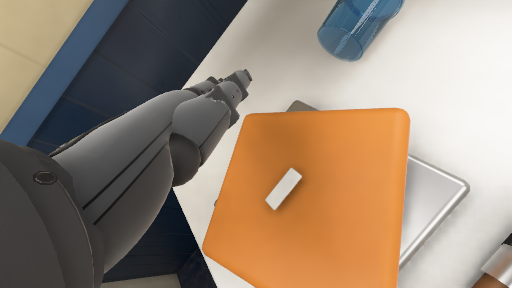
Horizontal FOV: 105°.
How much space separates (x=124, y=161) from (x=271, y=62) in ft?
1.484

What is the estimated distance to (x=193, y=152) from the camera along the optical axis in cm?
8.6

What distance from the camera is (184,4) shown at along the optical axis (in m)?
0.697

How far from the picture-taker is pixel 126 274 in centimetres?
119.0

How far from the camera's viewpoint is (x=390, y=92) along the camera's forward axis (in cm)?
28.6

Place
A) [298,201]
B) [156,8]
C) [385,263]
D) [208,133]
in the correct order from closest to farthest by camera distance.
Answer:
1. [208,133]
2. [385,263]
3. [298,201]
4. [156,8]

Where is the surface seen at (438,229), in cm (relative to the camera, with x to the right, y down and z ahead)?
(19.0, 8.9, 20.6)

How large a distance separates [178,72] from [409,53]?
75.5 cm

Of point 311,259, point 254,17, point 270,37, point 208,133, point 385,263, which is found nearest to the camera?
point 208,133

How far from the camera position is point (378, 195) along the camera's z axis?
0.178 meters

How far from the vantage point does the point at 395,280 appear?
0.514 feet

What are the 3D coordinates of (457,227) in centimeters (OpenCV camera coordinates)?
(20.3, 8.4, 19.9)

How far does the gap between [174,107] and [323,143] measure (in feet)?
0.576

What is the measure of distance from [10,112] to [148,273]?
118.8 cm

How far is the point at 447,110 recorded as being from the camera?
9.46 inches

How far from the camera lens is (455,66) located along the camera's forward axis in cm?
25.3

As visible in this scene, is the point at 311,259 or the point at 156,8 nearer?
the point at 311,259

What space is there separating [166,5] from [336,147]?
2.510ft

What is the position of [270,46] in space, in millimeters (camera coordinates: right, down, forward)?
(36, -240, 487)

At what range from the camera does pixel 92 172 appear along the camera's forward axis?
54 mm

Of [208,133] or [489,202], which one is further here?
[489,202]

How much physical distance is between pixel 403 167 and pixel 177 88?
833 millimetres
